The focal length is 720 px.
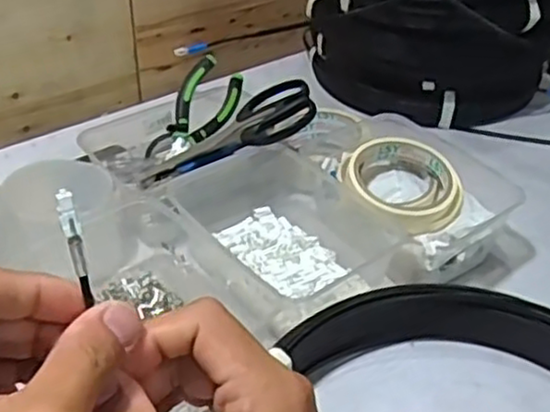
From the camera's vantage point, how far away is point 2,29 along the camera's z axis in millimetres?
818

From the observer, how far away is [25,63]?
0.856 meters

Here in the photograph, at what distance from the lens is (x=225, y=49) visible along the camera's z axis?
3.416ft

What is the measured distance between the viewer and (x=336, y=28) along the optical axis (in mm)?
788

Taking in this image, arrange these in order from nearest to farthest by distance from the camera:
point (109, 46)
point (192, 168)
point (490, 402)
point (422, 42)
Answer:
point (490, 402)
point (192, 168)
point (422, 42)
point (109, 46)

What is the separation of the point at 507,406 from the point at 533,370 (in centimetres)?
4.1

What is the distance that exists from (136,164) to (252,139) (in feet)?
0.385

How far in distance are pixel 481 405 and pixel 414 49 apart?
0.393 m

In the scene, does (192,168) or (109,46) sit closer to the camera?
(192,168)

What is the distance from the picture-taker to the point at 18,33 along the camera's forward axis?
2.732 feet

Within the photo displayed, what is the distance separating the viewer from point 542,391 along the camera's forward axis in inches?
19.89

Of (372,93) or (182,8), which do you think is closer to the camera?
(372,93)

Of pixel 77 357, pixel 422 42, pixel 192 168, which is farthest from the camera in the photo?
pixel 422 42

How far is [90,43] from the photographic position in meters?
0.897

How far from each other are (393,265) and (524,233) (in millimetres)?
162

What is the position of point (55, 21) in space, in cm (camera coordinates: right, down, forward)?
(-25.7, -21.6, 85.4)

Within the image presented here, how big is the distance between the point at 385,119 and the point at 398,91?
0.103 metres

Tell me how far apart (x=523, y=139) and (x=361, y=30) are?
218 millimetres

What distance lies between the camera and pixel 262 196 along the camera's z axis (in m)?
0.665

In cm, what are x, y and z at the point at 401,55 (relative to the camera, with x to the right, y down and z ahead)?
(13.3, -15.8, 75.3)

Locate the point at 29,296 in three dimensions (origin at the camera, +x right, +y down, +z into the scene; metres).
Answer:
(-0.086, 0.031, 0.255)

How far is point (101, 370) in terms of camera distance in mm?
247

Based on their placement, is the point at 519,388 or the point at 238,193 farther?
the point at 238,193
